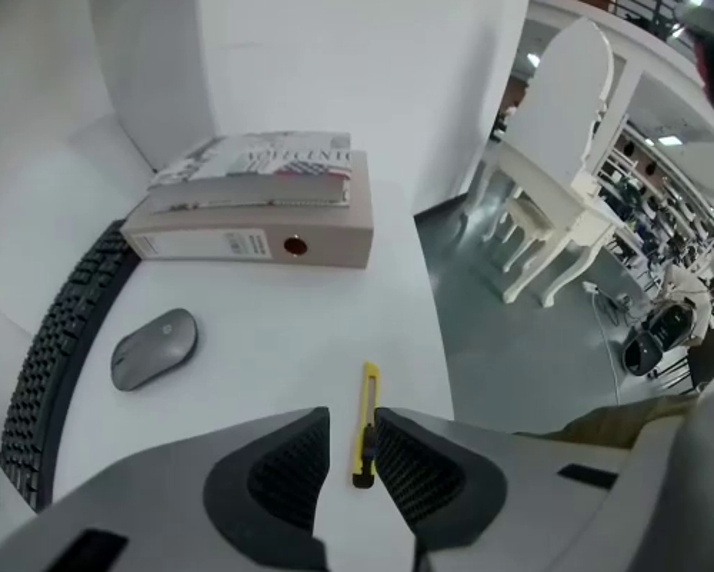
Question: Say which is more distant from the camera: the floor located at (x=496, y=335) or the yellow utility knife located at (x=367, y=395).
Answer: the floor

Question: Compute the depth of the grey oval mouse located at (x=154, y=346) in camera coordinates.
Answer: 141 millimeters

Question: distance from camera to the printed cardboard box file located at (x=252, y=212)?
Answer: 207 millimeters

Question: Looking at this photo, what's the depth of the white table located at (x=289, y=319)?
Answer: 200 millimeters

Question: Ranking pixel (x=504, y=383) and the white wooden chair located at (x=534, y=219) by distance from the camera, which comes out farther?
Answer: the white wooden chair located at (x=534, y=219)

